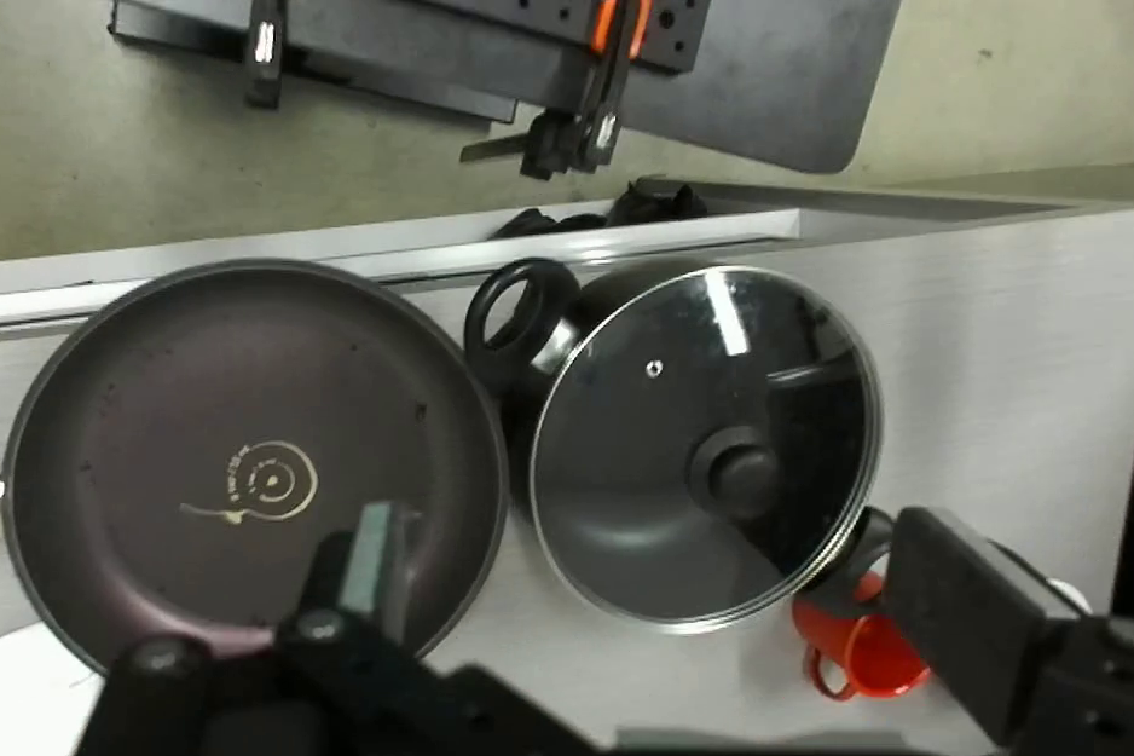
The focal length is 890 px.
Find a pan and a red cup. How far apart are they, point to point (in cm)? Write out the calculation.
Pan: at (185, 387), depth ≈ 57.8 cm
Red cup: at (868, 654), depth ≈ 63.7 cm
Offset across the image ≈ 50.7 cm
Depth offset = 63.7 - 57.8 = 5.9 cm
Straight-line distance = √(offset across the image² + depth offset²) = √(50.7² + 5.9²) = 51.0 cm
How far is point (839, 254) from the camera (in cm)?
66.1
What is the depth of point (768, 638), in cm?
73.7
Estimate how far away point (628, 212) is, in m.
1.299
